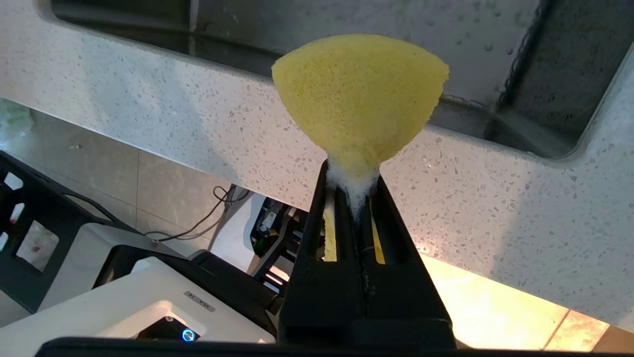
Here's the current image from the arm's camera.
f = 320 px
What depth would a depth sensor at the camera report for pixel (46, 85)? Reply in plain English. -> Maybe 34.5 centimeters.
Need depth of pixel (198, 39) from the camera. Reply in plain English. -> Around 51.0 centimeters.
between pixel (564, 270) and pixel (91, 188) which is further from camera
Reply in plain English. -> I'd go with pixel (91, 188).
